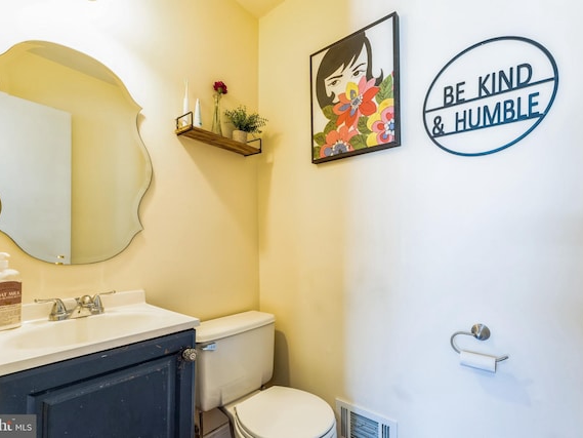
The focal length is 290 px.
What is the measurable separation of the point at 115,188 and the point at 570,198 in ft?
5.43

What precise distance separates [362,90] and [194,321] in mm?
1211

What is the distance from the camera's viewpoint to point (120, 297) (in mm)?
1211

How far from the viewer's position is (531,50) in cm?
96

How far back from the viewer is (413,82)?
1.22 meters

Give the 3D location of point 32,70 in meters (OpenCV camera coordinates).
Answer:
(-0.94, -0.54, 1.07)

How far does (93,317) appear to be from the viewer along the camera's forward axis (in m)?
1.10

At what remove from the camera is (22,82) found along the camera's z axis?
105 cm

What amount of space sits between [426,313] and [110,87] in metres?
1.61

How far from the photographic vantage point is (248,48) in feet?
5.96

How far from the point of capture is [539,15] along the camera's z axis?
0.95 metres

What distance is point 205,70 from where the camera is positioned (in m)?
1.58

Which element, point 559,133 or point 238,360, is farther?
point 238,360

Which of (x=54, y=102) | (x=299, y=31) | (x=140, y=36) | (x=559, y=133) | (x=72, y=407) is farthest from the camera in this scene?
(x=299, y=31)

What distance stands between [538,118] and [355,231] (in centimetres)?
77

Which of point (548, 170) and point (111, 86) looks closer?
point (548, 170)

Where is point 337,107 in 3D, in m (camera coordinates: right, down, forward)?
(0.23, -0.55, 1.44)

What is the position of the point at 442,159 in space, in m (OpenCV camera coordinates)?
(0.59, -0.23, 1.14)

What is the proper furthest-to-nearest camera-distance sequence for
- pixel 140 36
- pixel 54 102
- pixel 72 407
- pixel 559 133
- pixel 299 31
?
pixel 299 31 > pixel 140 36 > pixel 54 102 > pixel 559 133 > pixel 72 407

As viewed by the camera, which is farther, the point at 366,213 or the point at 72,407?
the point at 366,213

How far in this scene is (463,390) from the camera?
1.08 metres

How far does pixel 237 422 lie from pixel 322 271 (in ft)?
2.45

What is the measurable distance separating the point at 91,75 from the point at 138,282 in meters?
0.88
